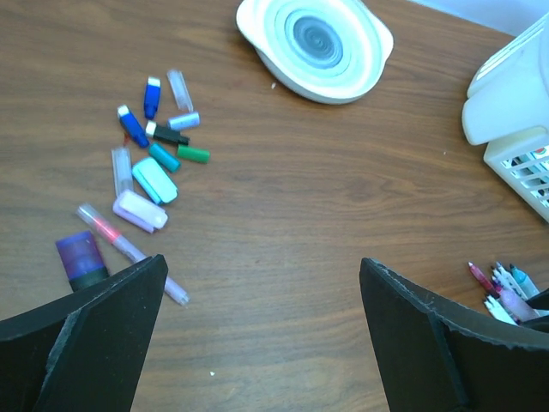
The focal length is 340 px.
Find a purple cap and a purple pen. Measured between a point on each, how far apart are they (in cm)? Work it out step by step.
Purple cap: pixel (79, 252), depth ≈ 26.0 cm
Purple pen: pixel (87, 212), depth ≈ 27.9 cm
Offset across the image ≈ 3.2 cm
Depth offset = 27.9 − 26.0 = 1.9 cm
Total distance = √(offset across the image² + depth offset²) = √(3.2² + 1.9²) = 3.7 cm
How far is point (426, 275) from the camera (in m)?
0.408
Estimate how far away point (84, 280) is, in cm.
25.6
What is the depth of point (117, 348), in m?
0.102
